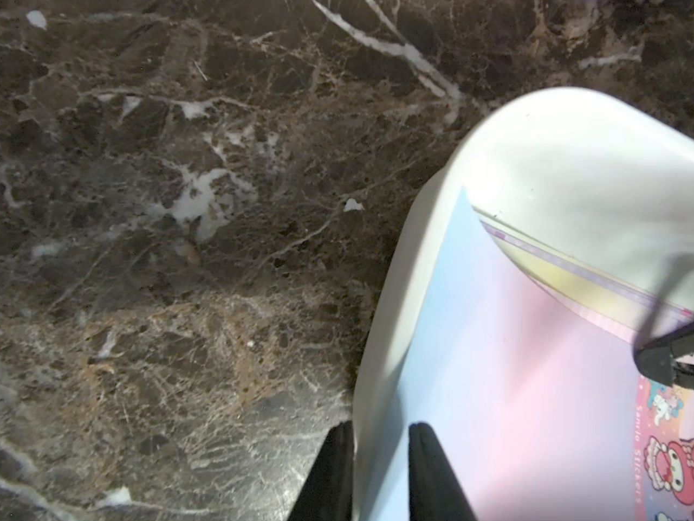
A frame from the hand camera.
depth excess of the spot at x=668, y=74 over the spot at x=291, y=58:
1.2 in
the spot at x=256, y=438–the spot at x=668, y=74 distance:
11.0 in
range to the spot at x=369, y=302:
6.6 in
